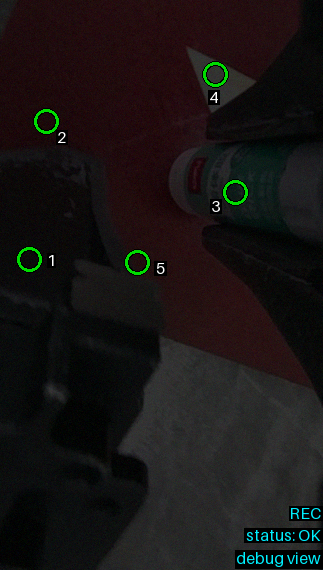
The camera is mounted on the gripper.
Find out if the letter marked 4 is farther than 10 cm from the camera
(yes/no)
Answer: yes
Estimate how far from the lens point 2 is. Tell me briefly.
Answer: Measured from the camera, point 2 is 15.0 cm away.
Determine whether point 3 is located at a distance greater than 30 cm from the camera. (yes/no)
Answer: no
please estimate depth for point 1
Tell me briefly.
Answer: Point 1 has a depth from the camera of 10.6 cm.
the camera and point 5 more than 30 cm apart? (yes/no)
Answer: no
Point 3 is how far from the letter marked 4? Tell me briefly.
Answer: distance from the letter marked 4 to point 3 is roughly 5.6 cm
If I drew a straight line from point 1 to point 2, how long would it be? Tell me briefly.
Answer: Point 1 and point 2 are 5.8 cm apart.
